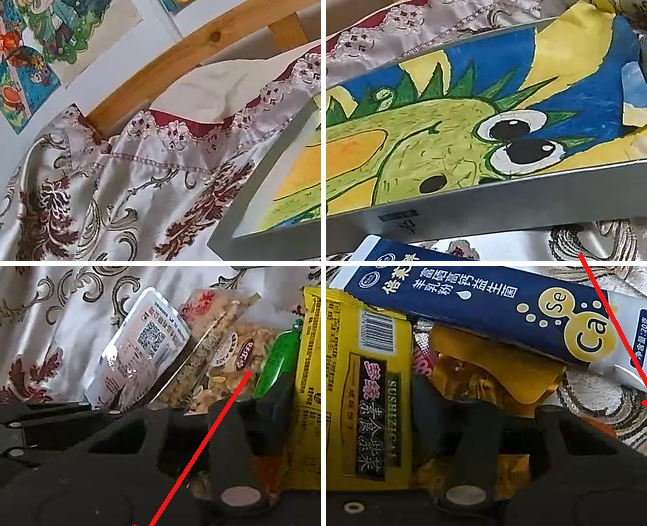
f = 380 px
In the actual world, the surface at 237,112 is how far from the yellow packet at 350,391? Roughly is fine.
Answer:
52 cm
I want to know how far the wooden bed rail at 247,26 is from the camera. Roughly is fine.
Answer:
52 cm
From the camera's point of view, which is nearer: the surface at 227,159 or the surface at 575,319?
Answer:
the surface at 575,319
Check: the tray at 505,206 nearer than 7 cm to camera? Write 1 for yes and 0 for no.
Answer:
0
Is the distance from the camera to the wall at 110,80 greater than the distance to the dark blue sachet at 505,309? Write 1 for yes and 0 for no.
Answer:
1
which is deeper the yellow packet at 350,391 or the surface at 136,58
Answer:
the surface at 136,58
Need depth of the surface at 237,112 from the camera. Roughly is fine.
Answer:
55 cm
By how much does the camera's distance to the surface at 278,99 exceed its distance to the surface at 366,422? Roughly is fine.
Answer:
37 cm
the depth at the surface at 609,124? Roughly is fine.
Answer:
19 cm
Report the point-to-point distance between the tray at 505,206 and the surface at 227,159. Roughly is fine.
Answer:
44 cm
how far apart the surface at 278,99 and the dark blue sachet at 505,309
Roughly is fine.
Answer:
44 cm
